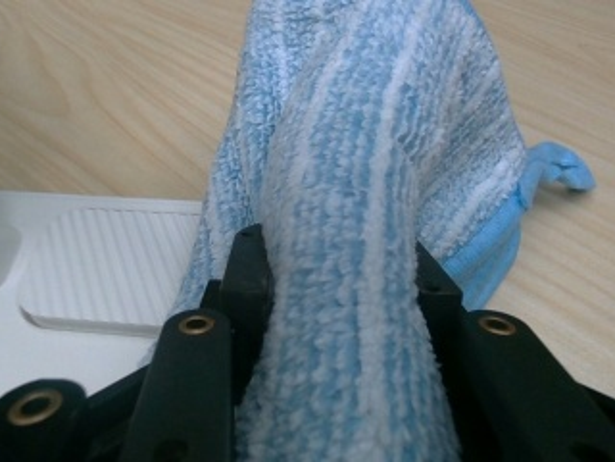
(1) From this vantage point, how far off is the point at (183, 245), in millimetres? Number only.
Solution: 133
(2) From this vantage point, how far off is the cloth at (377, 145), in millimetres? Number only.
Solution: 80
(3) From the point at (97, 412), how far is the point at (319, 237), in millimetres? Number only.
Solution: 44
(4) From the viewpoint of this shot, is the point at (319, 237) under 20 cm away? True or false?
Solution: true
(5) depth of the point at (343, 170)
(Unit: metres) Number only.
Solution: 0.077
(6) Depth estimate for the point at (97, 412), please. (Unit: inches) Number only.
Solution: 2.4
